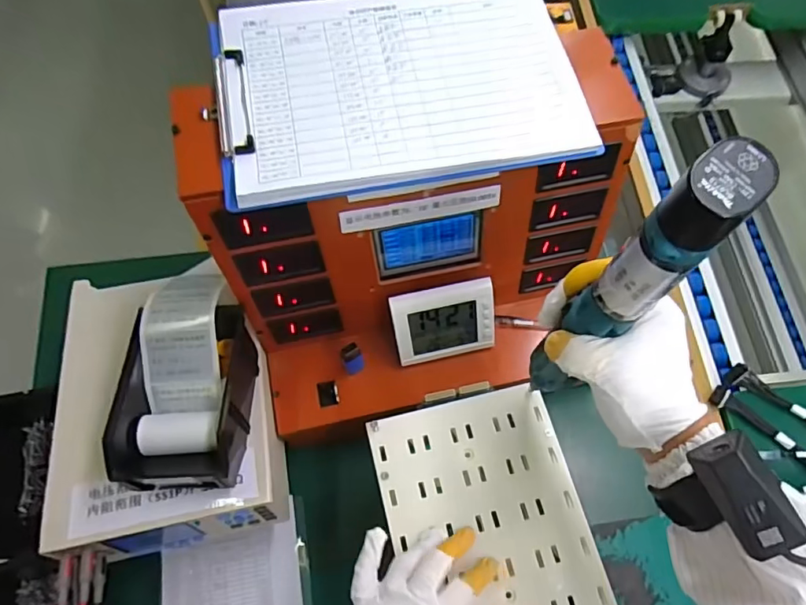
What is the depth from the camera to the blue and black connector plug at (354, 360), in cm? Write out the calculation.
Opposite edges: (347, 344), (357, 373)
Physical size parallel to the image plane ≈ 3.4 cm
Apparent size = √((357 − 347)² + (373 − 344)²) = 31 px
Focal length ≈ 520 px
Depth = focal length × physical size / apparent size = 520 × 3.4 / 31 = 57.0 cm
